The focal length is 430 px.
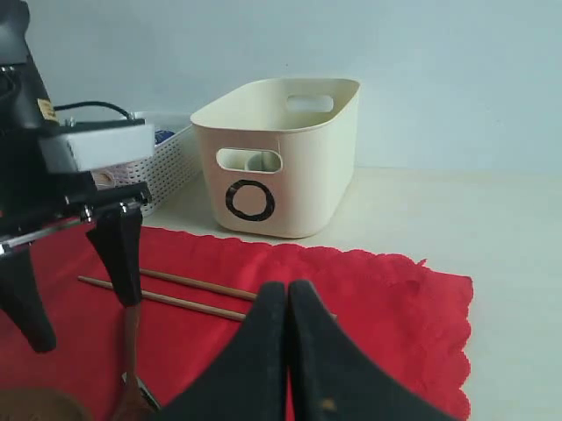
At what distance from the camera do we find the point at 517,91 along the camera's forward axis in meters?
0.557

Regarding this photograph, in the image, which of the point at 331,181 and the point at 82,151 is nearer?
the point at 82,151

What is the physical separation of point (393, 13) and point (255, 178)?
285 millimetres

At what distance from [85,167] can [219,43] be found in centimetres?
47.5

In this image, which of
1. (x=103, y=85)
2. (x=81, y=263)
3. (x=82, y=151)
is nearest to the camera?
(x=82, y=151)

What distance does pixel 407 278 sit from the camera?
1.345 feet

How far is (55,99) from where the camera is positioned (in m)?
0.796

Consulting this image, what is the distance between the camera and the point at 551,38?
20.34 inches

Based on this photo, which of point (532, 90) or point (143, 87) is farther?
point (143, 87)

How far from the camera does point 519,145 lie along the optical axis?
588mm

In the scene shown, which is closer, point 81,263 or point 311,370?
point 311,370

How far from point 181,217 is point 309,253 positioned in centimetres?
19.8

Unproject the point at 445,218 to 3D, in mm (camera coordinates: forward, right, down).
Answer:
(520, 198, 32)

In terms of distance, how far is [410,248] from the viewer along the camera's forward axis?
1.548ft

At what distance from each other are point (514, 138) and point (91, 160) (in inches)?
21.68

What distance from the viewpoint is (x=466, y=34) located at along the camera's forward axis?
54.3 centimetres

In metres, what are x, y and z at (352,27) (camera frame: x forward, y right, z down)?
(0.579, 0.097, -0.219)

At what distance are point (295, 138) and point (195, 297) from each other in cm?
18.6

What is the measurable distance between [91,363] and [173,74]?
1.551 feet

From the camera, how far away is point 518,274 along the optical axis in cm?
42.1

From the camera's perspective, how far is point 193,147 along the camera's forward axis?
66.4 cm

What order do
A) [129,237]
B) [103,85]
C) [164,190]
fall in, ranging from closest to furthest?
1. [129,237]
2. [164,190]
3. [103,85]

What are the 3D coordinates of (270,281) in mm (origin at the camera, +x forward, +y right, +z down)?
(428, -10, 88)
